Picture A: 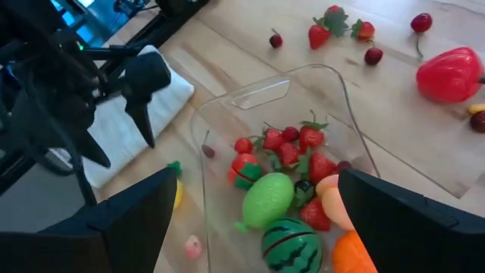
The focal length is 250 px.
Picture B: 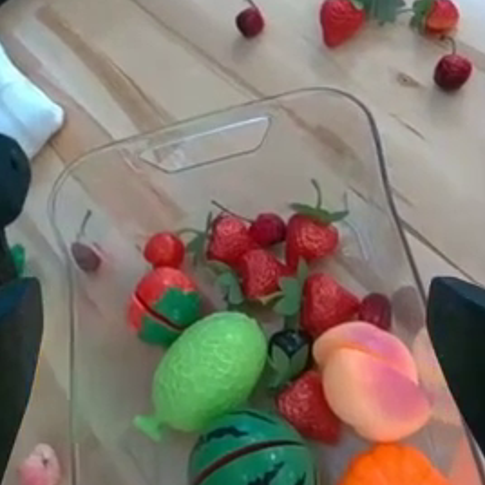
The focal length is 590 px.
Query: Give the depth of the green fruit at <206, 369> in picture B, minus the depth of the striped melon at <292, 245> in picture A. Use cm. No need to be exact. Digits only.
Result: 7
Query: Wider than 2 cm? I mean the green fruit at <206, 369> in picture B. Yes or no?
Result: Yes
